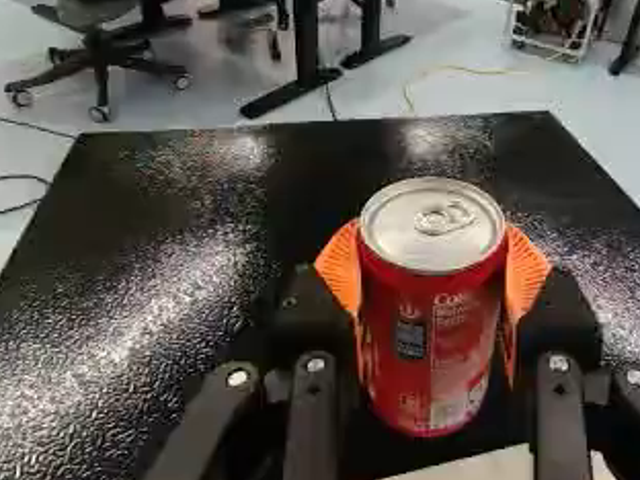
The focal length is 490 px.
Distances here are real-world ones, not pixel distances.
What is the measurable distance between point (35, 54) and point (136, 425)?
2.719m

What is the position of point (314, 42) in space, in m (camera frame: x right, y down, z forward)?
(-0.028, -0.876, 2.142)

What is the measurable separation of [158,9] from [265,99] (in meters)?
1.056

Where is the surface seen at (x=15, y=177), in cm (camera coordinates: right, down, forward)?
(-94.1, -21.3, 178.6)

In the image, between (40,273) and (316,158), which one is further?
(316,158)

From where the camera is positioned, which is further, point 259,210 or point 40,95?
point 40,95

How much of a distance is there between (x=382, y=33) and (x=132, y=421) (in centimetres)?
293.4

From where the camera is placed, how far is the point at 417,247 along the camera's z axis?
17.0cm

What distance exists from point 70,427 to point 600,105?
2537 millimetres

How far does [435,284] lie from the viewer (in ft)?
0.539

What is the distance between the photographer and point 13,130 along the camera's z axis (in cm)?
200.5

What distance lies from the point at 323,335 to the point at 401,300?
0.041 m

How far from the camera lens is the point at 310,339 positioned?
0.477 ft

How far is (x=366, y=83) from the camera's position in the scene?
2.358 m

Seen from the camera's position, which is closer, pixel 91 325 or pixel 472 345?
pixel 472 345

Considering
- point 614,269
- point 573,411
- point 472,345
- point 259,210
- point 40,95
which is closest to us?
point 573,411

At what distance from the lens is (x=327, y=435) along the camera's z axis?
11.9 centimetres

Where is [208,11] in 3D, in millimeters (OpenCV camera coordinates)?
(-671, -1385, 3022)

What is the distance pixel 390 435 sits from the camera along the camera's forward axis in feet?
0.873

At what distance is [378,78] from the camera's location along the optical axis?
2.396m

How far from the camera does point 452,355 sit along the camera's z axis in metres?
0.186

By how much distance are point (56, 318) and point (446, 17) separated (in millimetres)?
3357

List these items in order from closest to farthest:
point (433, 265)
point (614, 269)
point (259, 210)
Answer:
point (433, 265), point (614, 269), point (259, 210)
